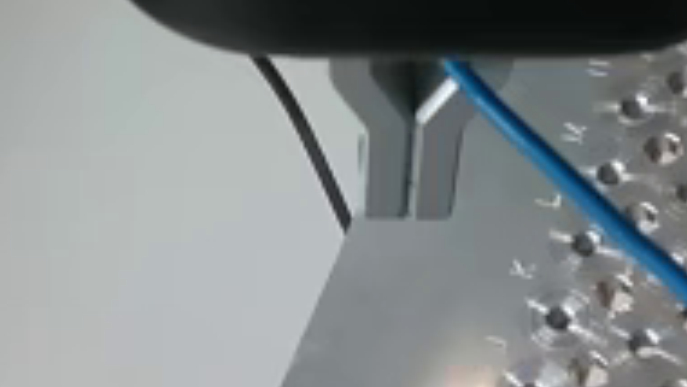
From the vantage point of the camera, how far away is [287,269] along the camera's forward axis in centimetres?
113.5

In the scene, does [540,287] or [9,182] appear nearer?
[540,287]

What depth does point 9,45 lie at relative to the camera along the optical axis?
138.4 cm

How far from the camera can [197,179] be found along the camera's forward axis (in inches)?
47.62

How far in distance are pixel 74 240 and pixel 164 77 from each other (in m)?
0.216

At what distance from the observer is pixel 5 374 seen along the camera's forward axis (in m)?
1.185

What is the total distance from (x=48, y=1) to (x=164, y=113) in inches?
10.53

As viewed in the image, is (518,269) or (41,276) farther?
(41,276)

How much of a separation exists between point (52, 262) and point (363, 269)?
993 millimetres

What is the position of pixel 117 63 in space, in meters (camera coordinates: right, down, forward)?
(-0.272, -0.157, 1.313)

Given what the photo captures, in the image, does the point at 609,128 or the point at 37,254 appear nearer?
the point at 609,128

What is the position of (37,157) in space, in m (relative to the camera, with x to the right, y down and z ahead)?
(-0.361, -0.043, 1.292)

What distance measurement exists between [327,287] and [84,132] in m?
1.044

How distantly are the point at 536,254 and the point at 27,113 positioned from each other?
1.143 meters

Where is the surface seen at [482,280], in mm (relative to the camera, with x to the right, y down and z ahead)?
(35, 22, 277)

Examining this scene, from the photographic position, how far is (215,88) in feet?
4.110

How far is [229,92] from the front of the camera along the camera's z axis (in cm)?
124.4

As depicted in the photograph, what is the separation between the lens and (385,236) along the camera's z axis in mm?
291

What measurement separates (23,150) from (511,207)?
110.8 centimetres

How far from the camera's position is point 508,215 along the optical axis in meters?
0.282

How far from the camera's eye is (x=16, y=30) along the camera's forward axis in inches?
54.80
